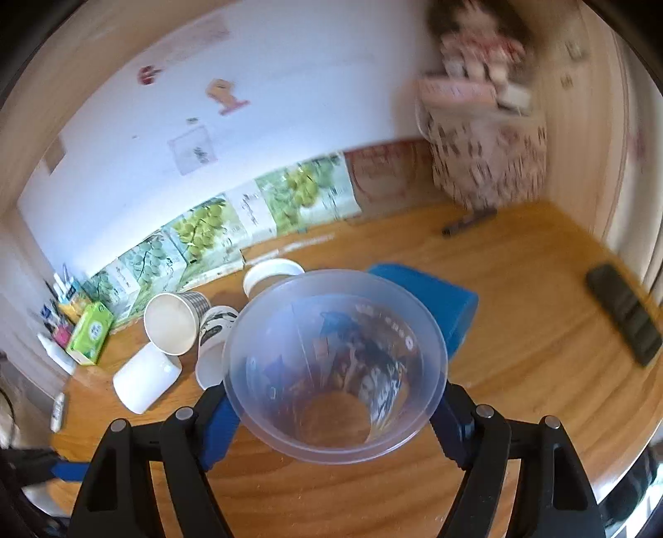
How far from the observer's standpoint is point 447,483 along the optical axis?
5.41 inches

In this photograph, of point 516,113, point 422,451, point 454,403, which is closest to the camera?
point 454,403

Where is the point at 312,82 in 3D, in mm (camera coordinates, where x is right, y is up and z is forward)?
(-36, 325, 296)

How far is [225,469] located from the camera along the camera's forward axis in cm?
18.0

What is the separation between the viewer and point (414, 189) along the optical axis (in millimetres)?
435

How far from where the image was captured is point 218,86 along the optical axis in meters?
0.268

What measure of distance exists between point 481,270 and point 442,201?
17.4 cm

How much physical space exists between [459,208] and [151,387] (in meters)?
0.506

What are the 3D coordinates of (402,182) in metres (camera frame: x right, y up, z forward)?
(0.126, 0.208, 0.442)

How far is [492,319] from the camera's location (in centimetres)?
22.3

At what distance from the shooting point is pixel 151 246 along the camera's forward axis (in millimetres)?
419

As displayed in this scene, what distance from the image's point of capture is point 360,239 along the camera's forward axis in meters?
0.367

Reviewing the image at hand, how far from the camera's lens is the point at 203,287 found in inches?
15.47

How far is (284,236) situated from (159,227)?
0.855 feet

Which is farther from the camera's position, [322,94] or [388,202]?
[388,202]

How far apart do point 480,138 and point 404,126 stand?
0.153 m

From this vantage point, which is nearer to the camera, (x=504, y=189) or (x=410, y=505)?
(x=410, y=505)
